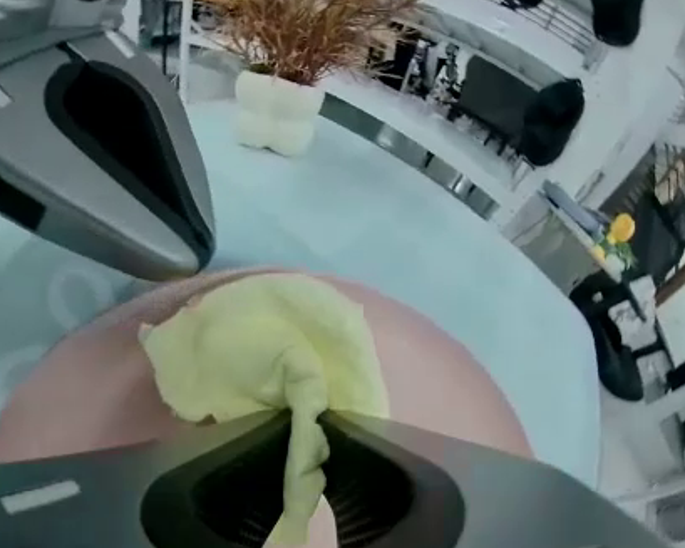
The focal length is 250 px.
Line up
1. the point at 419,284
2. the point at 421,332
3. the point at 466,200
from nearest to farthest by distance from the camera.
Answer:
1. the point at 421,332
2. the point at 419,284
3. the point at 466,200

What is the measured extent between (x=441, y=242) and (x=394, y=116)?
789 mm

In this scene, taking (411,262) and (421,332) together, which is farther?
(411,262)

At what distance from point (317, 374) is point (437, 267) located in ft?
0.571

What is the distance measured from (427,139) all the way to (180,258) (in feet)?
3.086

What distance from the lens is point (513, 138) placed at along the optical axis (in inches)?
45.77

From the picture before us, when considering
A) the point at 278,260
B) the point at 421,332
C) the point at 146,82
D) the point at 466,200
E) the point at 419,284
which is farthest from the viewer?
the point at 466,200

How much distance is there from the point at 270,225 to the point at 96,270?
5.11 inches

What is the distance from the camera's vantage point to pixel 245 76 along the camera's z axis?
0.208m

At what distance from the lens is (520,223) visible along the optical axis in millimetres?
907

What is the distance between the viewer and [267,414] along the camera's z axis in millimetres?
96

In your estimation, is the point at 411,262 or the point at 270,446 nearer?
the point at 270,446

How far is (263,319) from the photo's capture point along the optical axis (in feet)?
0.380

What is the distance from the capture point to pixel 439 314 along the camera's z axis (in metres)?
0.200

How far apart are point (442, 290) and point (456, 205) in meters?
0.181

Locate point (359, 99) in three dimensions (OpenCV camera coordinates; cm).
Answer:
(7.9, -67.1, 87.9)

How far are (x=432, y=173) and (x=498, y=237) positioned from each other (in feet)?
4.589

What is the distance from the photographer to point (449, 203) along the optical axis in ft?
1.109

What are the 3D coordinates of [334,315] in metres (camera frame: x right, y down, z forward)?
(-0.004, 0.019, 0.115)

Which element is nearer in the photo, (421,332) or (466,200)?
(421,332)

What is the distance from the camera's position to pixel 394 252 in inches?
9.00

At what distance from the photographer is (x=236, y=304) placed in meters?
0.115

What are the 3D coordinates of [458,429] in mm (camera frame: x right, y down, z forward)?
(67, 86, 125)
